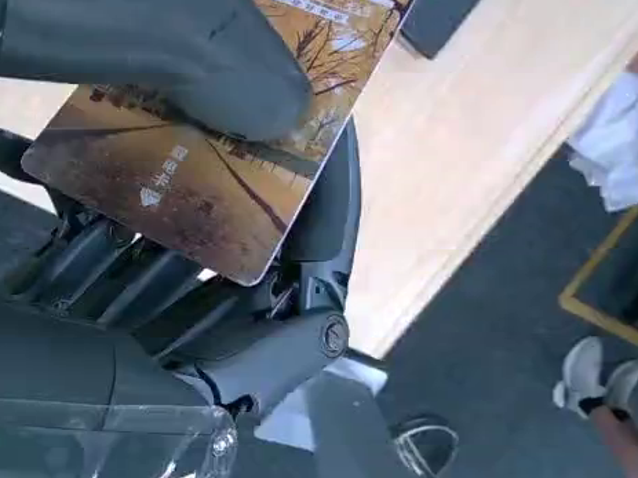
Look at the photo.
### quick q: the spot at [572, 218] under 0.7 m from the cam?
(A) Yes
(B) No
B

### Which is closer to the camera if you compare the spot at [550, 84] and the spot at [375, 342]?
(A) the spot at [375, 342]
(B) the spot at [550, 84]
B

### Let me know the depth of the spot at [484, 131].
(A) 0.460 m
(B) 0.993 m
A

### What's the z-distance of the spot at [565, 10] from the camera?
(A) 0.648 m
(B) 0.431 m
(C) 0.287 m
B

